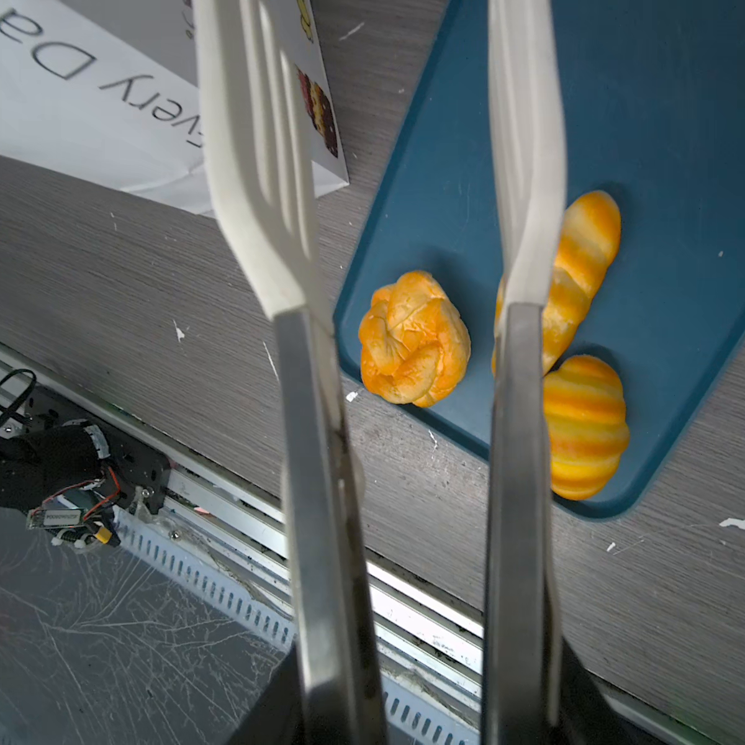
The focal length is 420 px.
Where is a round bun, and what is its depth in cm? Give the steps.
Location: (414, 338)
Opposite edges: (376, 290), (441, 398)
Size in pixels = sqrt((441 - 376)**2 + (398 - 290)**2) = 126 px
Real size ~ 8.7 cm
Distance = focal length * real size / size in pixels = 420 * 8.7 / 126 = 29.0 cm
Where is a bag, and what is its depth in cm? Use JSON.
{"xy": [23, 64], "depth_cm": 16.3}
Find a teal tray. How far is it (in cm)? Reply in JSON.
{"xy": [734, 128], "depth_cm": 25.9}
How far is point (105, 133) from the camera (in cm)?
20.8
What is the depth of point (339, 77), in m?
0.33
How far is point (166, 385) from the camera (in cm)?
42.1
